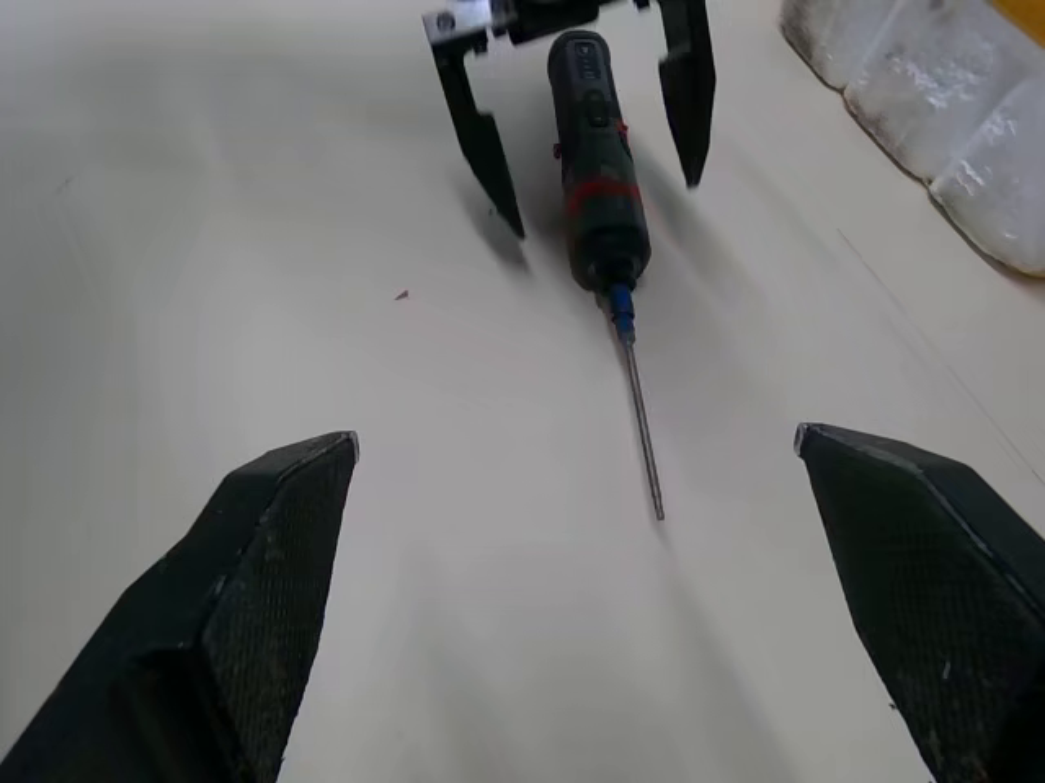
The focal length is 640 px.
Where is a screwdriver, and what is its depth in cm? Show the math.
Position in the image: (608, 235)
Edges: (578, 281), (643, 272)
Apparent size = √((643 - 578)² + (281 - 272)²) = 66 px
Physical size ≈ 2.8 cm
Depth = focal length × physical size / apparent size = 640 × 2.8 / 66 = 27.2 cm
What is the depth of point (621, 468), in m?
0.242
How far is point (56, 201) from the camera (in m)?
0.265
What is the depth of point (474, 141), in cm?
25.2
